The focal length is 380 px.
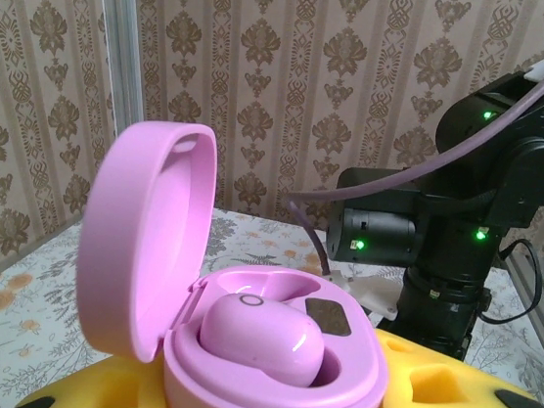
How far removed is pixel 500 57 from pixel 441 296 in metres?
0.44

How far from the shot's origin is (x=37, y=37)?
54.0 centimetres

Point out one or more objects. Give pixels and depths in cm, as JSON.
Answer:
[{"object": "open pink charging case", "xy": [272, 378], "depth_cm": 6.2}]

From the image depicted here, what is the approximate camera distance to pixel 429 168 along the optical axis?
0.24 m

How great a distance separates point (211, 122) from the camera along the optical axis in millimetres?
724

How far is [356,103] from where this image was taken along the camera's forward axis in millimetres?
638

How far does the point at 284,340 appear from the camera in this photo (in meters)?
0.06

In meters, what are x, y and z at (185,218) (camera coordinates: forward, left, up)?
(0.108, 0.025, -0.004)

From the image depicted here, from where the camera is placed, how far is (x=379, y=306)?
1.094ft

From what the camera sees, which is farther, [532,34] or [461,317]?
[532,34]

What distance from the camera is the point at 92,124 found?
0.68 metres

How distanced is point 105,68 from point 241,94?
25.2cm

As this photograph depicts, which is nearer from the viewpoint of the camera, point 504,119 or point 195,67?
point 504,119

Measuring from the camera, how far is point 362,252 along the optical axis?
0.27 meters

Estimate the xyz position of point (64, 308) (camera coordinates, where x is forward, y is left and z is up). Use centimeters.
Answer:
(45.7, 25.5, -12.8)

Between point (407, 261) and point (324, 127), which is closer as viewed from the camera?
point (407, 261)

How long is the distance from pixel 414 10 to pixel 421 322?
0.47 metres

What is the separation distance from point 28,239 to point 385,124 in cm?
60.4
